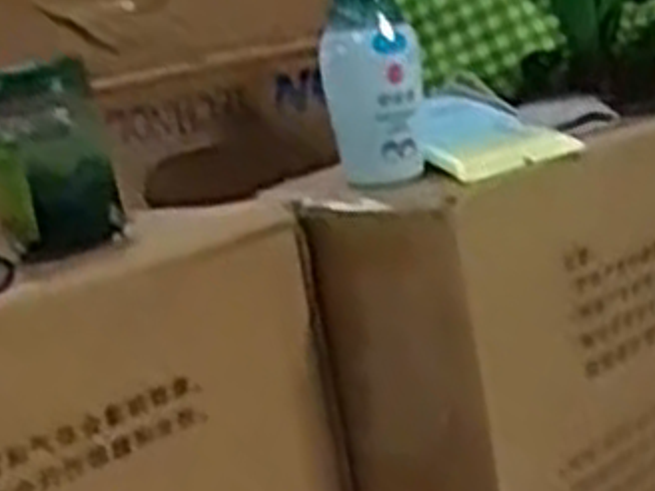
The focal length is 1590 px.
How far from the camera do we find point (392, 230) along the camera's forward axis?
600 millimetres

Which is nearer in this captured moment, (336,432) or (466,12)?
(336,432)

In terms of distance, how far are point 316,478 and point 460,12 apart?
0.789 ft

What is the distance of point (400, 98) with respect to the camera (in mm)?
630

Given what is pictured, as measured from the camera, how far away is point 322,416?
61.8 cm

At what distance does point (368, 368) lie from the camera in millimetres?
611

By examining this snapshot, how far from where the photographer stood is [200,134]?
0.834 metres

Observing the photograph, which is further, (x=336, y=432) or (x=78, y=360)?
(x=336, y=432)

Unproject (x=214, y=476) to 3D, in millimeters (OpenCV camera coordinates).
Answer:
(-40, 82, 571)

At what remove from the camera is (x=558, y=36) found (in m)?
0.738

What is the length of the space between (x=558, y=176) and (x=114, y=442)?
0.204 meters

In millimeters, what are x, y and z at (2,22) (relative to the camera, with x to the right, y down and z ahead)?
(-157, -108, 793)

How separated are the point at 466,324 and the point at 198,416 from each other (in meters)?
0.102

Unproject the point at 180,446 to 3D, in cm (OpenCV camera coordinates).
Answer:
(-5.1, 7.0, 56.2)

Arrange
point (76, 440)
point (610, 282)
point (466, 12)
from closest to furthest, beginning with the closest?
point (76, 440)
point (610, 282)
point (466, 12)

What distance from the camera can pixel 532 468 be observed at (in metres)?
0.607

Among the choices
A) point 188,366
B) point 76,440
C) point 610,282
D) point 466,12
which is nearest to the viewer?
point 76,440

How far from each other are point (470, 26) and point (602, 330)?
0.552 feet

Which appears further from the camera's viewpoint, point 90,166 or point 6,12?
point 6,12

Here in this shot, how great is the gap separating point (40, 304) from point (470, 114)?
224 mm

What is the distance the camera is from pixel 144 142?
80.4 cm

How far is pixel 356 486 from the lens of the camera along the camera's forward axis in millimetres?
630

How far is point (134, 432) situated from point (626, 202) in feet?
0.773
